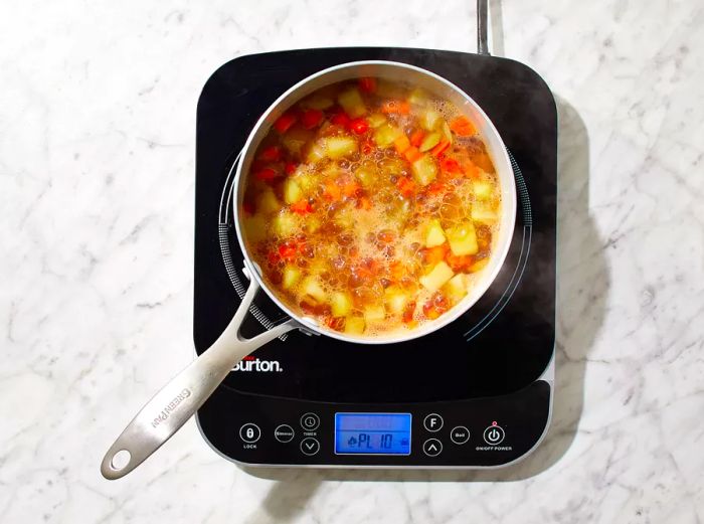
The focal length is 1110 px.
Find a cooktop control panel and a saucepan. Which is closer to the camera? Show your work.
Cooktop control panel: at (380, 431), depth: about 91.6 cm
Saucepan: at (233, 342), depth: about 82.0 cm
Depths: 82.0 < 91.6
Closer to the camera: saucepan
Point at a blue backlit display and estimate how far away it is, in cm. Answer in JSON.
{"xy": [372, 433], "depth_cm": 91.6}
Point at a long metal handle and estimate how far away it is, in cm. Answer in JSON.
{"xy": [185, 393], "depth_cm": 81.4}
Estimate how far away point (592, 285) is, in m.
0.949
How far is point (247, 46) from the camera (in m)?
0.949
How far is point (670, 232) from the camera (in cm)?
95.2
